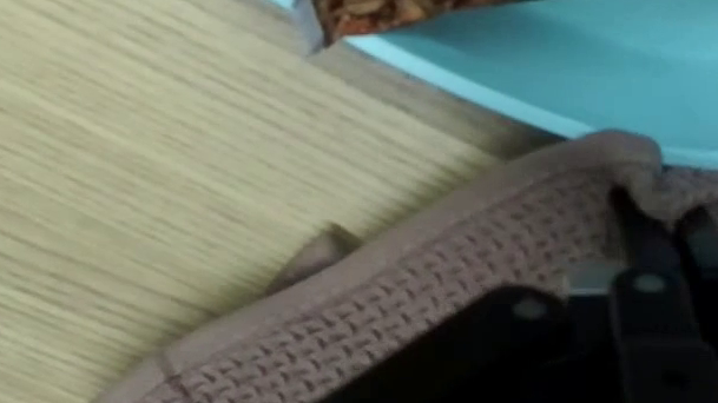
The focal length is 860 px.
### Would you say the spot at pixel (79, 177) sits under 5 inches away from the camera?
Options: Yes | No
No

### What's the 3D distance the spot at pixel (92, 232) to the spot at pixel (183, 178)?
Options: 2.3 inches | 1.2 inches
1.2 inches

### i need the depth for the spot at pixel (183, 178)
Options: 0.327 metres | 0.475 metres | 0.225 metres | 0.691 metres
0.225 metres

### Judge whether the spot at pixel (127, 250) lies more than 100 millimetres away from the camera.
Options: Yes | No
Yes

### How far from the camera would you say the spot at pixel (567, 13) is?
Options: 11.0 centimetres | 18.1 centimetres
18.1 centimetres

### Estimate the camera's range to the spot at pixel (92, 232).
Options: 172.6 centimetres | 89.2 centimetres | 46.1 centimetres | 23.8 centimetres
23.8 centimetres

